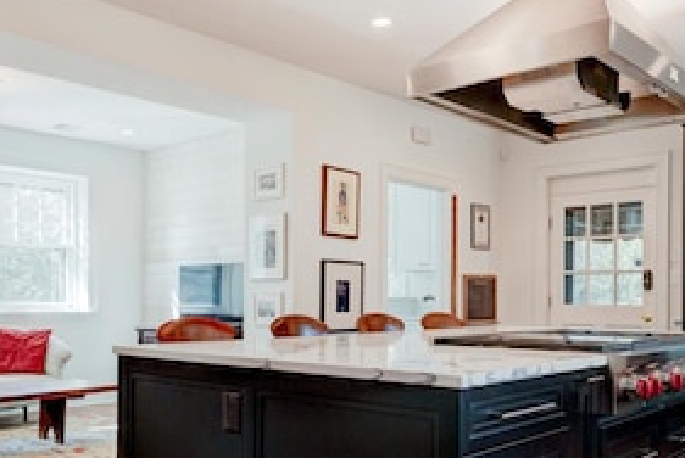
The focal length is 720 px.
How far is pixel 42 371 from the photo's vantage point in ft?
19.5

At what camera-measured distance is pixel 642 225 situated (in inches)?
247

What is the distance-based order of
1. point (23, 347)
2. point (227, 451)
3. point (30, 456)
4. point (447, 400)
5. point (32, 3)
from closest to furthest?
point (447, 400)
point (227, 451)
point (32, 3)
point (30, 456)
point (23, 347)

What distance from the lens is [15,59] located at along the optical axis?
3.89m

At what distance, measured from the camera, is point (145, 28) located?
4234 mm

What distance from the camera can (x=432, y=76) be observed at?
2.98m

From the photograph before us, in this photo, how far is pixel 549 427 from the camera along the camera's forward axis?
200cm

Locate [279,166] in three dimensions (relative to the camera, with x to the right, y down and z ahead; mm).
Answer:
(-468, -422, 5180)

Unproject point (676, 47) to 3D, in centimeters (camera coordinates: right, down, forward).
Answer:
(211, -113, 505)

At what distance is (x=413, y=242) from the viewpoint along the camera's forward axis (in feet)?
21.9

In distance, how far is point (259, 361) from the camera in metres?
2.00

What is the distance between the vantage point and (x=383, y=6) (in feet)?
13.9

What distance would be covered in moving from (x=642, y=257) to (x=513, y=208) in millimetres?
1244

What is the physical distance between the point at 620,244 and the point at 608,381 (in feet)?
14.6

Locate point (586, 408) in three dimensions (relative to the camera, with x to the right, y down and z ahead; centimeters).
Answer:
(71, 54, 217)

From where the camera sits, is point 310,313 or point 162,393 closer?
point 162,393

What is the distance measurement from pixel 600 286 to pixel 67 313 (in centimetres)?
508

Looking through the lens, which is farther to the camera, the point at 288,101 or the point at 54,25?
the point at 288,101

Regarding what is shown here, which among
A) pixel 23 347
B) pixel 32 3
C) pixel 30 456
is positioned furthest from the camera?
pixel 23 347

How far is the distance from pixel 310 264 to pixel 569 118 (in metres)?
2.20

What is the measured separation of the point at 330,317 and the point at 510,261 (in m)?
2.40

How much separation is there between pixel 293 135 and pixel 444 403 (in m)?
3.68

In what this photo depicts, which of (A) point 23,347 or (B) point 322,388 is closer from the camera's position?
(B) point 322,388
